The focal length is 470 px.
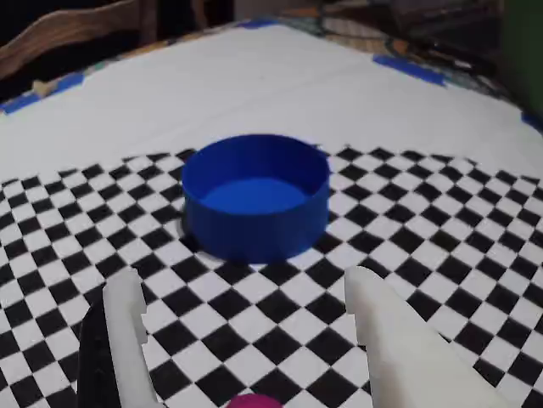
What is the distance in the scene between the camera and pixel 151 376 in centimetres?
21.7

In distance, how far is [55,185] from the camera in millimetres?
354

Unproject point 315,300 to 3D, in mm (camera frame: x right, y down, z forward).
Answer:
(6, 58, 269)

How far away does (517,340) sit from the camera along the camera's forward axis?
24.1 cm

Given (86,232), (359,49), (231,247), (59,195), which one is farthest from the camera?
(359,49)

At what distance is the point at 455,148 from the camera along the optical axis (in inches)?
16.42

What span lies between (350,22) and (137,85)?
0.42 metres

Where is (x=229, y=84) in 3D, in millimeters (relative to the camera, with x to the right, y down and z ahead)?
(-89, -136, 529)

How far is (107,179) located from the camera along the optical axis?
366 mm

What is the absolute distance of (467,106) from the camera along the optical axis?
1.641 feet

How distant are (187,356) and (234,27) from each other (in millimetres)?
633

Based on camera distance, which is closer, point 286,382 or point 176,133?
point 286,382

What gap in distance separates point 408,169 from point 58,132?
36.2 centimetres

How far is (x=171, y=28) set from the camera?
2.718ft

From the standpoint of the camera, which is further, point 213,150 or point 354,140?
point 354,140

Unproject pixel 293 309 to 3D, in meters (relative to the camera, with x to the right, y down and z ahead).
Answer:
(-0.006, 0.062, 0.262)

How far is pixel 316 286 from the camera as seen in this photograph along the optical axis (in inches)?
10.95

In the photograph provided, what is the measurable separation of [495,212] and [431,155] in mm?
87

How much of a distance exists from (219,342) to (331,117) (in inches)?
11.03

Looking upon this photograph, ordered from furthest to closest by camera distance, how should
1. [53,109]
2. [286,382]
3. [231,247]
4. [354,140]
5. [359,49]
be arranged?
[359,49] → [53,109] → [354,140] → [231,247] → [286,382]

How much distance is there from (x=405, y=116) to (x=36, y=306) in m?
0.39

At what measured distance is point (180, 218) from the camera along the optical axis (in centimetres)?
32.8

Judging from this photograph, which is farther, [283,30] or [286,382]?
[283,30]
